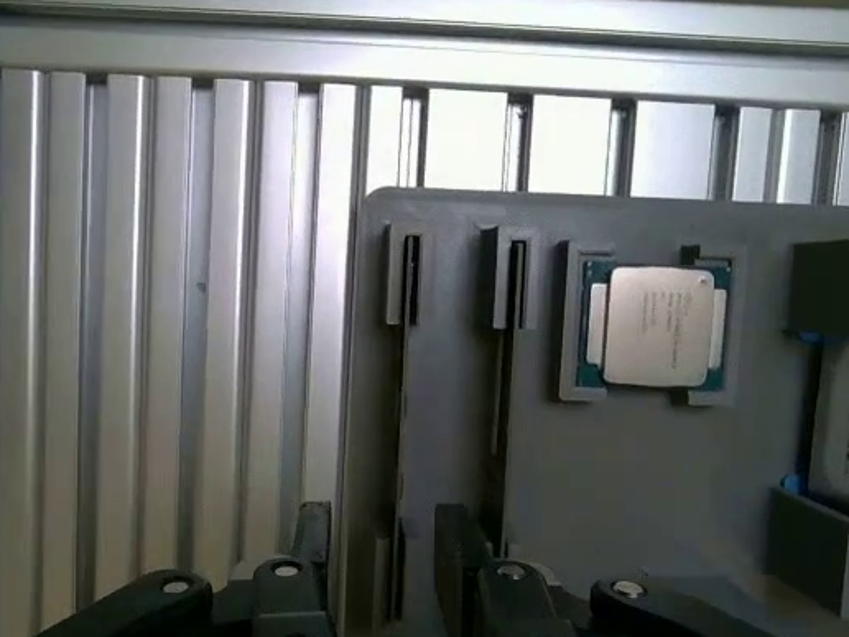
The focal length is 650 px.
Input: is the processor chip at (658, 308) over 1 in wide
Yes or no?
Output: Yes.
